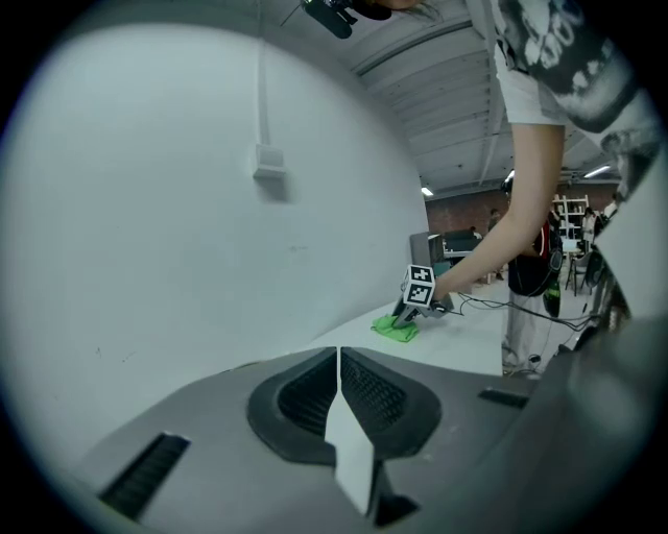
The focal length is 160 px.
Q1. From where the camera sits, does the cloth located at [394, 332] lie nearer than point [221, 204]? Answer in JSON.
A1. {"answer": false}

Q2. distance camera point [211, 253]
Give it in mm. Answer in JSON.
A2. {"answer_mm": 317}

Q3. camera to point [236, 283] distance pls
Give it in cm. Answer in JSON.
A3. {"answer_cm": 35.7}

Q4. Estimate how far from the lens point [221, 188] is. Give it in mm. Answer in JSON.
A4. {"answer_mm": 328}

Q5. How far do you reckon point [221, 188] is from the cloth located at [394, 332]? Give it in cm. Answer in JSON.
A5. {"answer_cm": 63.6}

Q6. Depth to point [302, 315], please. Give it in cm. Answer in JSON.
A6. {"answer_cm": 49.1}

